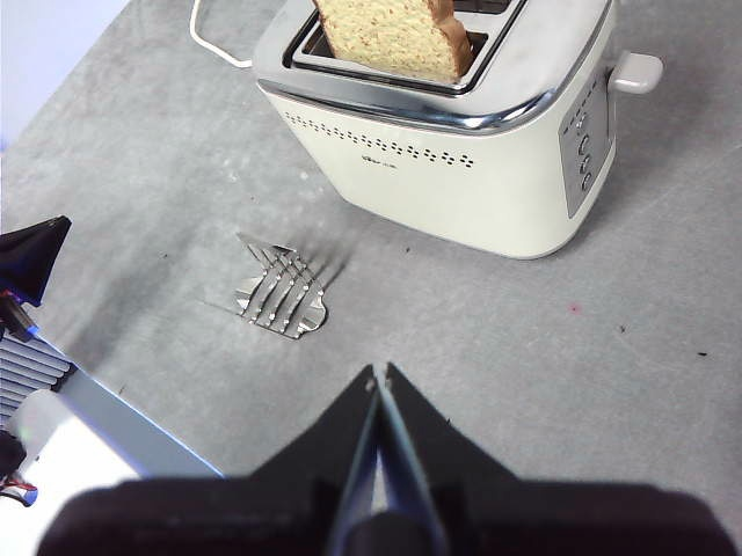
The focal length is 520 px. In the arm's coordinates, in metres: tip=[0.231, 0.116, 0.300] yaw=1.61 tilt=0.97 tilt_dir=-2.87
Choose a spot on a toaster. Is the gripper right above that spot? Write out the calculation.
Toaster: pixel (493, 161)
Going straight down, the gripper lands at: (512, 536)
Error right in the image ≈ 0.030 m, after correcting for the viewing angle (in raw pixels, the point is left of the landing spot)
Error up in the image ≈ 0.193 m
Image right, in the arm's axes = (cos(yaw), sin(yaw)) = (cos(1.61), sin(1.61)) = (-0.039, 0.999)
Image up, in the arm's axes = (-sin(yaw), cos(yaw)) = (-0.999, -0.039)
Move = error right * image right + error up * image up = 0.030 * (-0.039, 0.999) + 0.193 * (-0.999, -0.039) = (-0.194, 0.022) m
Target = tip + move = (0.231, 0.116) + (-0.194, 0.022) = (0.037, 0.138) m
Length of the move = sqrt((-0.194)^2 + 0.022^2) = 0.195 m
Lined up (within 0.02 m)? 0.195 >= 0.02, so no
